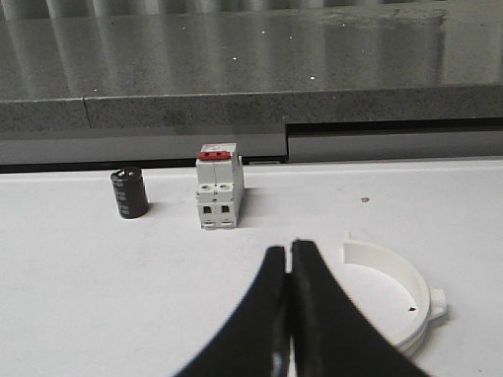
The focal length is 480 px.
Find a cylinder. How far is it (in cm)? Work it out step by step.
Pixel: (126, 180)
Endpoints: (124, 168), (136, 216)
Span in pixels = sqrt((136 - 124)**2 + (216 - 168)**2) = 49 px
Physical span ~ 5.1 cm
Depth = focal length * physical span / span in pixels = 480 * 5.1 / 49 = 50.0 cm
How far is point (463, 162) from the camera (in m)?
0.573
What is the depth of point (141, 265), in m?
0.432
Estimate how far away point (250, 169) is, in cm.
58.7
